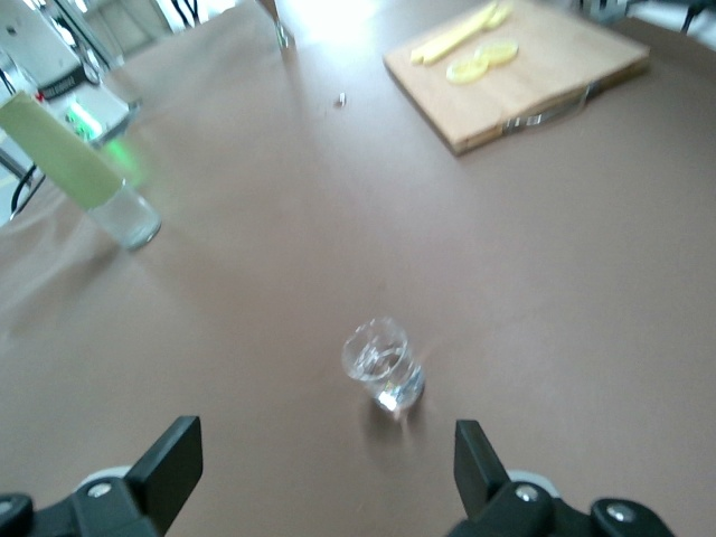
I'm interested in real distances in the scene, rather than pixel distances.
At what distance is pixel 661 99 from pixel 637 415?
355 mm

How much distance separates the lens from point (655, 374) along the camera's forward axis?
28.7 cm

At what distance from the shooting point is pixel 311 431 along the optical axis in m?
0.352

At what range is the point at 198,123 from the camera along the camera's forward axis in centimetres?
89.7

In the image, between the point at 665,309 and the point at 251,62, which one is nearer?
the point at 665,309

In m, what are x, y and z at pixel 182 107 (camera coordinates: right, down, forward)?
(-0.413, -0.377, 0.999)

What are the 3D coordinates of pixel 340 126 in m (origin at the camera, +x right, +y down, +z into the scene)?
(-0.031, -0.221, 0.665)

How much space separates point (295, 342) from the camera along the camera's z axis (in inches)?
16.51

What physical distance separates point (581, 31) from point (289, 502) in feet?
2.096

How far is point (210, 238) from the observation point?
0.594m

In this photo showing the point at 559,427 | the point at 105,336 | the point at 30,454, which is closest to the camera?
the point at 559,427

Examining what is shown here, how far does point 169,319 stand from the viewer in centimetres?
51.3

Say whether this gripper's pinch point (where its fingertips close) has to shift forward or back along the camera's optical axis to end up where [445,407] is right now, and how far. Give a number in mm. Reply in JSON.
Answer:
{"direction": "forward", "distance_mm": 161}

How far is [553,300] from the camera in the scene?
349 millimetres

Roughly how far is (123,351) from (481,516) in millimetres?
515

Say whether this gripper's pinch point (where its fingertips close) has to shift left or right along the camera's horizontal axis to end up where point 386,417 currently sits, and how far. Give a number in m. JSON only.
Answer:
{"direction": "right", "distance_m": 0.031}

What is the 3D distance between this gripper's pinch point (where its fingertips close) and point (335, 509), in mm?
180

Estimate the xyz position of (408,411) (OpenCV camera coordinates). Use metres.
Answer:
(0.037, 0.108, 0.333)

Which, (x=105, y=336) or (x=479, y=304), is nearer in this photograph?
(x=479, y=304)

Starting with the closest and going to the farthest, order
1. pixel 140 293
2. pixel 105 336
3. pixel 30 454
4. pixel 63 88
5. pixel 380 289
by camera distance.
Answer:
pixel 380 289 < pixel 30 454 < pixel 105 336 < pixel 140 293 < pixel 63 88

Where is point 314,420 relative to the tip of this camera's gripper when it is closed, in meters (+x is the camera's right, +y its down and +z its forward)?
(-0.027, 0.064, 0.194)

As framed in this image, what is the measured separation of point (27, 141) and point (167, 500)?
584 millimetres

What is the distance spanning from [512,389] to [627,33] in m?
0.514

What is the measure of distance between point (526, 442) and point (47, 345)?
1.964ft

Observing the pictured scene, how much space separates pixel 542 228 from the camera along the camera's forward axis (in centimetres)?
40.0

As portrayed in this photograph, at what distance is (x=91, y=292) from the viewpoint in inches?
24.30

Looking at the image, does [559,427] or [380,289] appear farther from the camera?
[380,289]
